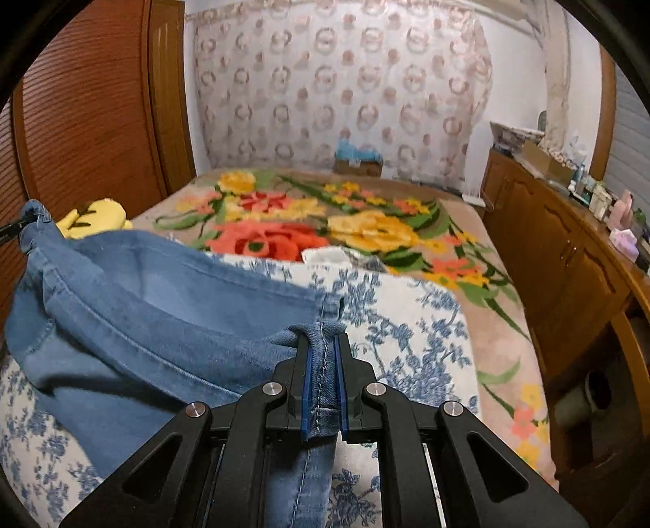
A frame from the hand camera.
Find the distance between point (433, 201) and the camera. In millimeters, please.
~1063 millimeters
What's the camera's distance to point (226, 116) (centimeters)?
~162.3 centimeters
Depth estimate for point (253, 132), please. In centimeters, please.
~169.9 centimeters
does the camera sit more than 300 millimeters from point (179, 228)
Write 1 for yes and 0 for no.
1
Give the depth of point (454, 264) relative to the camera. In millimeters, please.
~716 millimeters
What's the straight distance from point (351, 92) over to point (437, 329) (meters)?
~1.826 meters
